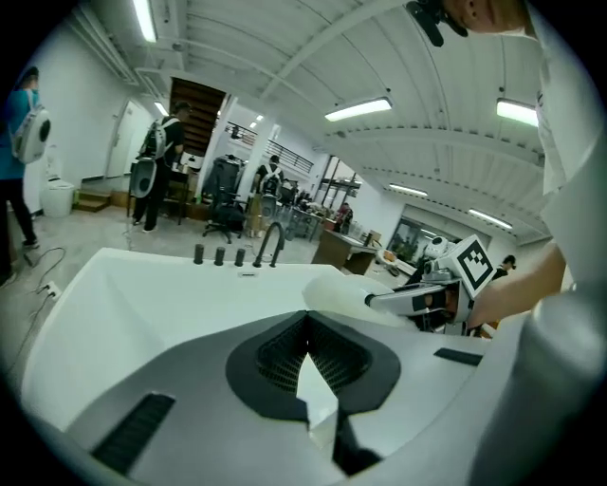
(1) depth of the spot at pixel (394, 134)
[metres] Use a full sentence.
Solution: The spot at pixel (394, 134) has a depth from the camera of 1.80 m.
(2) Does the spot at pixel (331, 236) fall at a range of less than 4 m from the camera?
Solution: Yes
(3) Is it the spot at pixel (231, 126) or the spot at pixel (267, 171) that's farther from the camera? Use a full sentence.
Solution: Seen from the camera, of the spot at pixel (231, 126) and the spot at pixel (267, 171) the further one is the spot at pixel (231, 126).
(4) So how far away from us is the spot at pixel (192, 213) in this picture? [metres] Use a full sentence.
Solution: Looking through the camera, the spot at pixel (192, 213) is about 2.24 m away.
